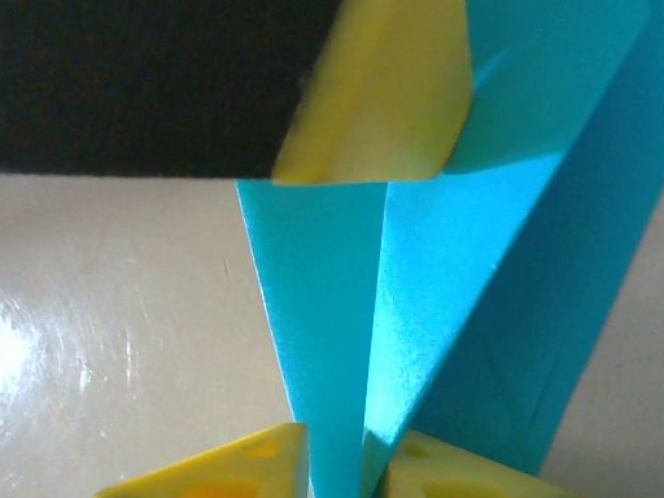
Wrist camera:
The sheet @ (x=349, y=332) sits 11.1 cm from the camera.
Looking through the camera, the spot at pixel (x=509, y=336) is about 9.2 cm away.
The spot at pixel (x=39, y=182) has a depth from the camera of 18.7 cm.
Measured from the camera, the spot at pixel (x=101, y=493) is 6.6 cm away.
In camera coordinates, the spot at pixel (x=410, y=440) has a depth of 8.2 cm.
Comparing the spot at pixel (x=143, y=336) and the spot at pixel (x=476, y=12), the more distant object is the spot at pixel (x=143, y=336).
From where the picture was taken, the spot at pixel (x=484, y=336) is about 9.5 cm away.
